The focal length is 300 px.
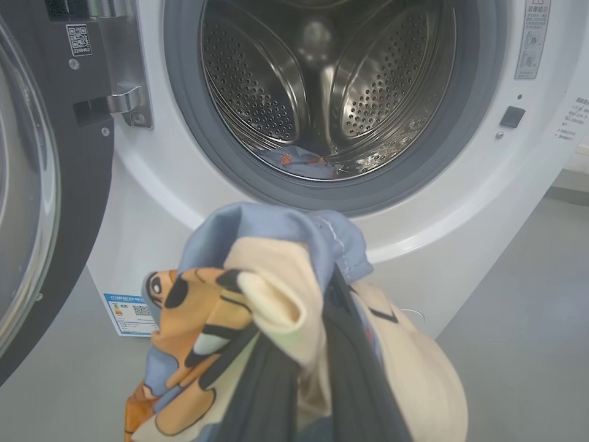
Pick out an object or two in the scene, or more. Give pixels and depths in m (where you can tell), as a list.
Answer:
- clothes (272, 288)
- open door (76, 203): 0.253 m

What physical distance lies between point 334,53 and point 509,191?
39.1 cm

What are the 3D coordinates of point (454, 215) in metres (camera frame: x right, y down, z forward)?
(0.212, -0.007, 0.385)

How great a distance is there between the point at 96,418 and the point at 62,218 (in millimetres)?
354

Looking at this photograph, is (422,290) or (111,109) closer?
(111,109)

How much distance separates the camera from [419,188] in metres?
0.372

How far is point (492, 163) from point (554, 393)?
1.688ft

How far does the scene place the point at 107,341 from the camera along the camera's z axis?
20.83 inches

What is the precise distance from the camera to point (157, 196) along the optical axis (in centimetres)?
35.1

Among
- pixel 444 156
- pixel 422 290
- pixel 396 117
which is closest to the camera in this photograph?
pixel 444 156

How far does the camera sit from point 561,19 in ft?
0.821

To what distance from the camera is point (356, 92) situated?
23.42 inches

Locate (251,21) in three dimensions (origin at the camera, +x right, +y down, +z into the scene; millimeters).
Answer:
(-75, -345, 521)

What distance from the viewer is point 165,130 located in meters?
0.318

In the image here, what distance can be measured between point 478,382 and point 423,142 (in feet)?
1.545

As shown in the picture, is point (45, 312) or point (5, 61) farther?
point (45, 312)

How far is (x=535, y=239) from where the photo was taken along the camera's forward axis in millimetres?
954

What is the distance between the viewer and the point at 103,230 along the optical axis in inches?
14.76
